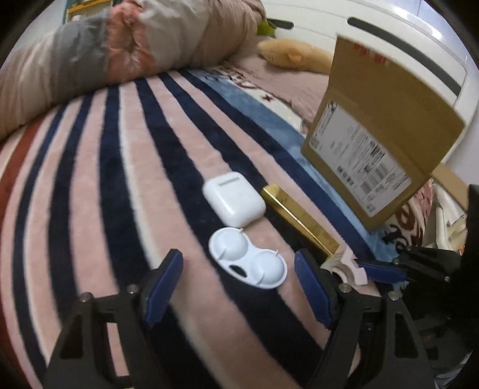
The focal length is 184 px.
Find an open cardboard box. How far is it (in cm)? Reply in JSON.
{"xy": [383, 135], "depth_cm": 13.0}
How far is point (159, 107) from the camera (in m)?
0.26
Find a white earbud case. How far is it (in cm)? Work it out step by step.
Pixel: (234, 201)
Opposite edges: (217, 176), (251, 222)
Size in the image = √((251 - 217)² + (222 - 176)²) = 57 px
True size ≈ 5.1 cm
Distance from the camera = focal length × true size / size in the image = 184 × 5.1 / 57 = 16.5 cm
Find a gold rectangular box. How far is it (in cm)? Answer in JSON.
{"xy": [300, 220], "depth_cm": 15.3}
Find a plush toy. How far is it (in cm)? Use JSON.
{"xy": [293, 55], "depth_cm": 31.6}
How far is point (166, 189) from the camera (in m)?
0.16
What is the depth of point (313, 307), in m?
0.08
